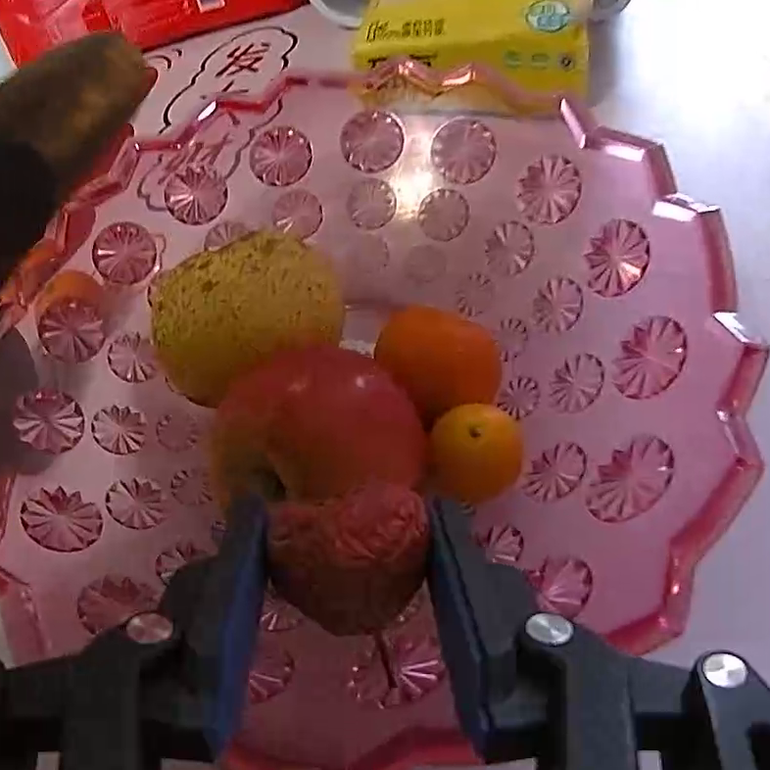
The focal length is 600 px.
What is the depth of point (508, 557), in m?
0.167
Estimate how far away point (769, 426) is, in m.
0.196
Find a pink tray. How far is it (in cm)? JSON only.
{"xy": [553, 225], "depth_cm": 22.3}
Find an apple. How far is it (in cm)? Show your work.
Position in the image: (313, 425)
Edge pixels: (211, 436), (415, 410)
Span in the image = √((415 − 211)² + (436 − 410)²) = 206 px
Actual span ≈ 6.2 cm
Distance = focal length × actual span / span in the image = 600 × 6.2 / 206 = 18.1 cm
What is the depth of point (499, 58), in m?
0.295
